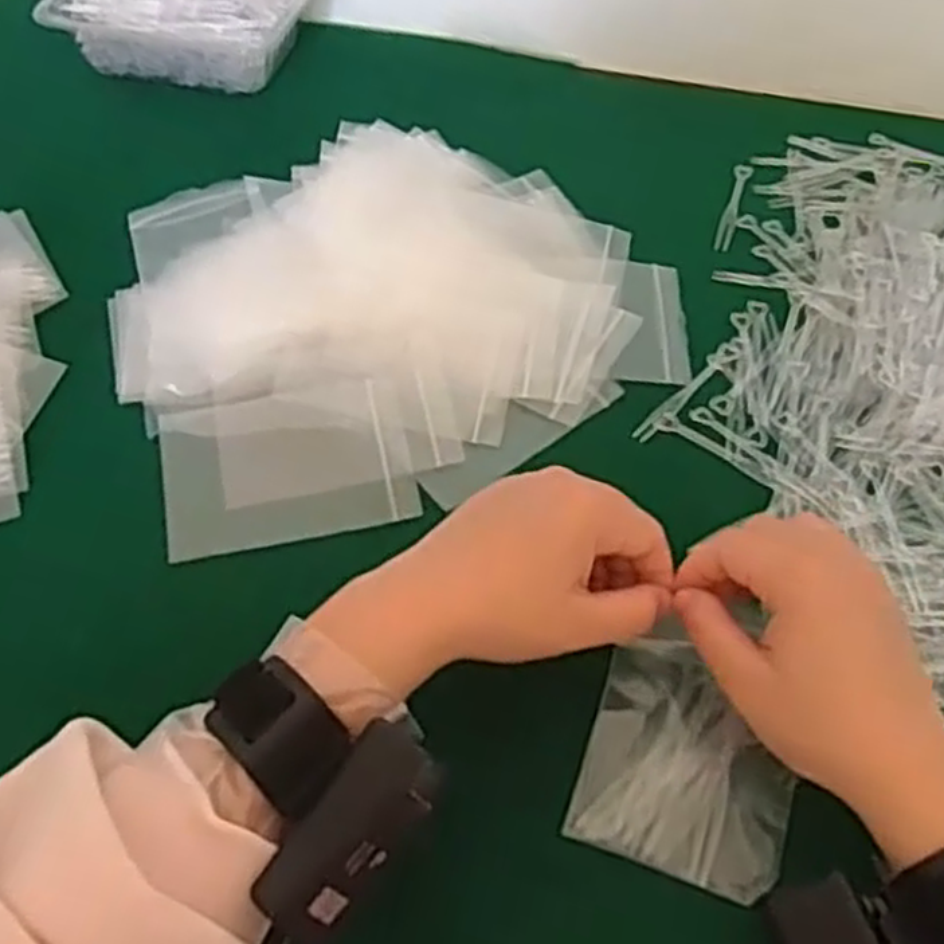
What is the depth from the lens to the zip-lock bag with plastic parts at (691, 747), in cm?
42.6
